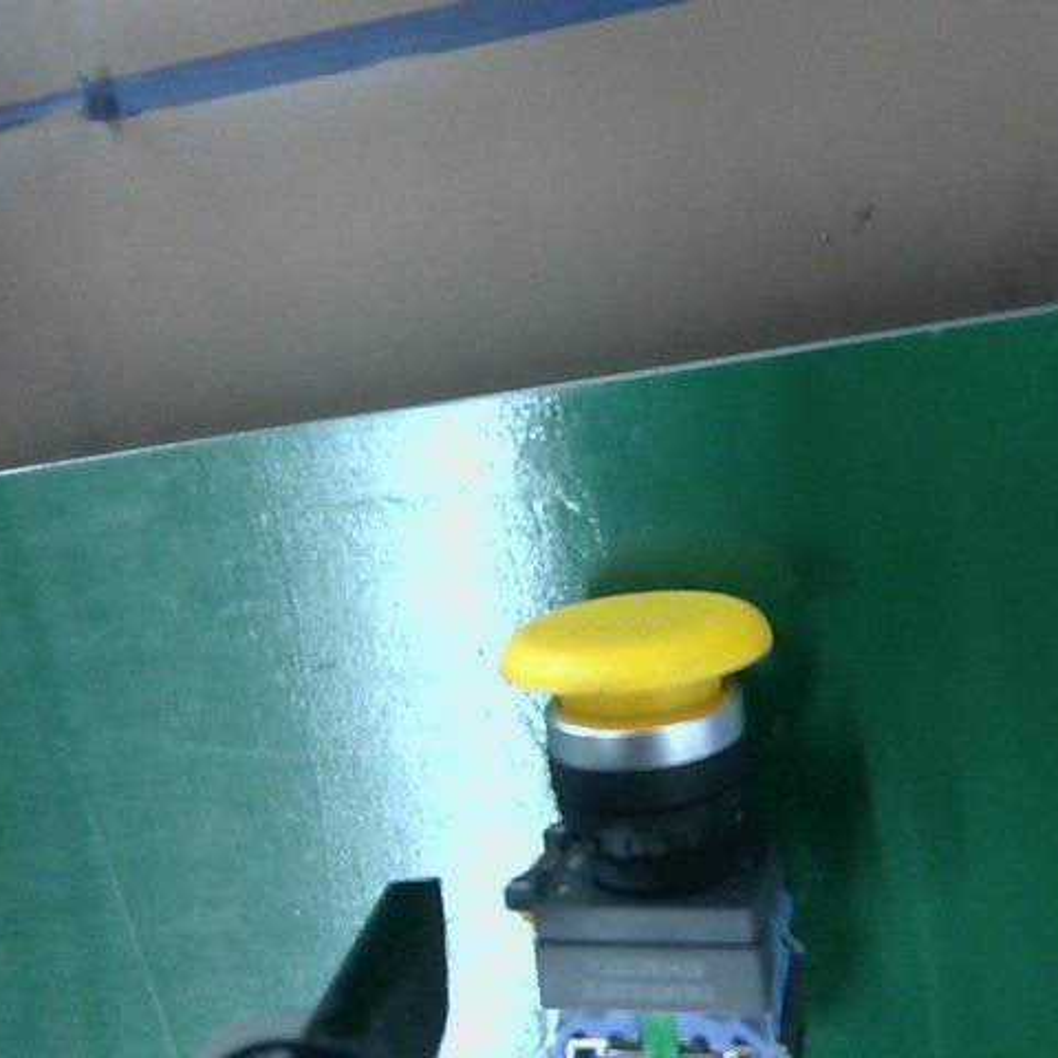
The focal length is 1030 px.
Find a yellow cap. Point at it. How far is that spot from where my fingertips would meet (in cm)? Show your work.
Where the fingertips would meet: pixel (749, 898), depth ≈ 16.0 cm
Yellow cap: pixel (642, 660), depth ≈ 14.5 cm
Forward = object depth - fingertip depth = 14.5 - 16.0 = -1.5 cm
Right of the fingertips ≈ -1.6 cm
Down from the fingertips ≈ -3.9 cm
Distance = √(forward² + right² + down²) = √((-1.5)² + (-1.6)² + (-3.9)²) = 4.5 cm
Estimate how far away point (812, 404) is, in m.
0.160
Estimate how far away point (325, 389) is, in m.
0.253
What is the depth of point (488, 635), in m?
0.176
